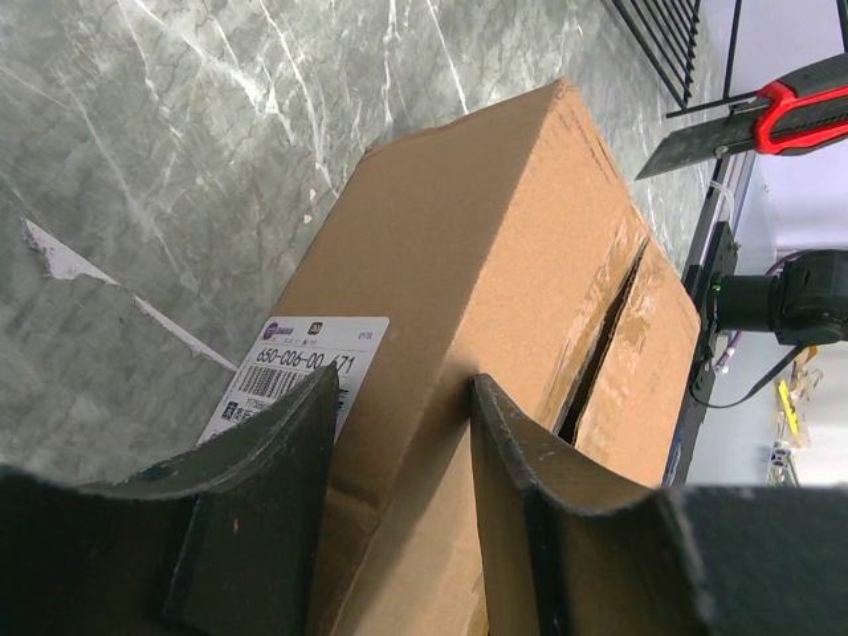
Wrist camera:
- Which way in the frame, right or left, does the black-and-red knife seen at (x=796, y=115) need to be nudged to align with the gripper?
(A) left
(B) right
- (A) left
- In the camera view, which way is the white barcode label seen at (x=293, y=345) from the black-and-red knife seen at (x=796, y=115): left or right?
(A) left
(B) right
- (A) left
- The black-and-red knife seen at (x=796, y=115) remains still. In the picture, must the white barcode label seen at (x=293, y=345) travel down or up to get to it?
(A) down
(B) up
- (B) up
- Does the gripper overshoot the black-and-red knife seen at (x=796, y=115) with its fingertips when it advances 20 cm in its pointing direction?
(A) Yes
(B) No
- (A) Yes
